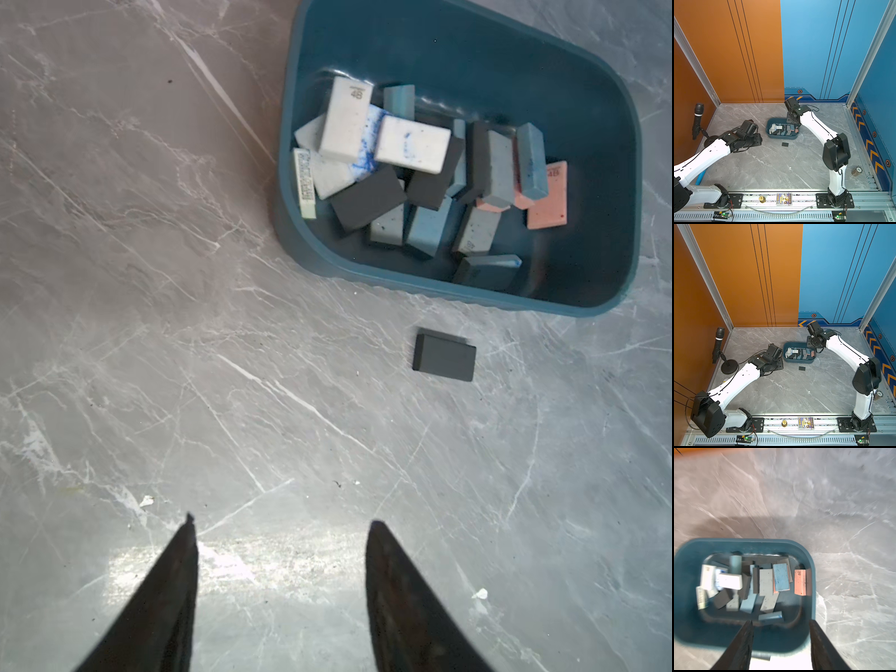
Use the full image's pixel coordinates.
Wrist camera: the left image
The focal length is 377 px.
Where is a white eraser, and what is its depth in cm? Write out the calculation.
Location: (346, 119)
Endpoints: (325, 115), (365, 124)
Apparent span = sqrt((365 - 325)^2 + (124 - 115)^2) = 41 px
Real span: about 2.5 cm
Depth = focal length * real span / apparent span = 377 * 2.5 / 41 = 23.0 cm
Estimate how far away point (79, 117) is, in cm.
22.7
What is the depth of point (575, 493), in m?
0.303
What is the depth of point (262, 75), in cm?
25.8
